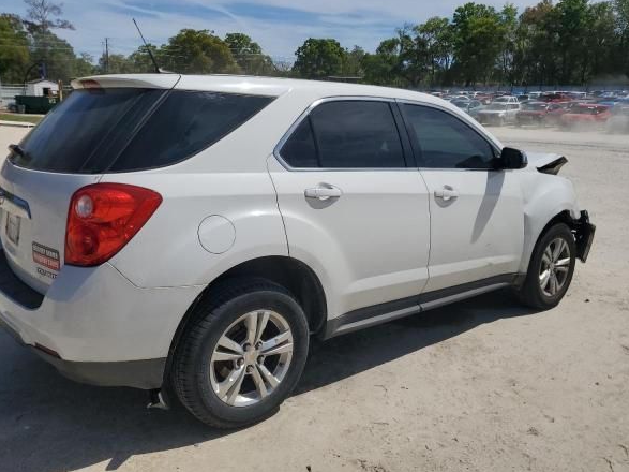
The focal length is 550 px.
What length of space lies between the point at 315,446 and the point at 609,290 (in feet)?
12.4

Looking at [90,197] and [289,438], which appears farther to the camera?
[289,438]

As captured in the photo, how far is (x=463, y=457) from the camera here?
2789mm

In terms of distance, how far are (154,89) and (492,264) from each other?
8.96ft

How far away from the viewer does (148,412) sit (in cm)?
309

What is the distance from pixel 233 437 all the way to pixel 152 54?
2.50 meters

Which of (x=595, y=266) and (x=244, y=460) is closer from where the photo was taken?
(x=244, y=460)

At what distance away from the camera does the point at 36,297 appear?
8.63 feet

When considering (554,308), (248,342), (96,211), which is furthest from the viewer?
(554,308)

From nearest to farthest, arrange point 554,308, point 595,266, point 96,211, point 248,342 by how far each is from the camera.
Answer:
1. point 96,211
2. point 248,342
3. point 554,308
4. point 595,266

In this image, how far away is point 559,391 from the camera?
346cm

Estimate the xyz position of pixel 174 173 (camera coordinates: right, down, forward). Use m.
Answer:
(-0.66, -0.29, 2.58)

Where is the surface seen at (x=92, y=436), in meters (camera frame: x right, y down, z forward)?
(-1.16, 1.04, 2.87)

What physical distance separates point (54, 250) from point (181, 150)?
0.75 metres

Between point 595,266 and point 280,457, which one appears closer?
point 280,457

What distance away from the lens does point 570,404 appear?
130 inches

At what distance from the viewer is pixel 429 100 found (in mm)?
3879

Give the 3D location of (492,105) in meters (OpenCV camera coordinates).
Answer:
(11.90, -8.72, 37.16)

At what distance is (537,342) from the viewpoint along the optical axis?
13.6ft

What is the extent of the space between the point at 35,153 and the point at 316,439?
2.15 m

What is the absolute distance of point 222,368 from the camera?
2882 mm

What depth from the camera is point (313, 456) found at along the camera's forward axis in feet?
9.05

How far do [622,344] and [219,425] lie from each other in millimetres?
3061
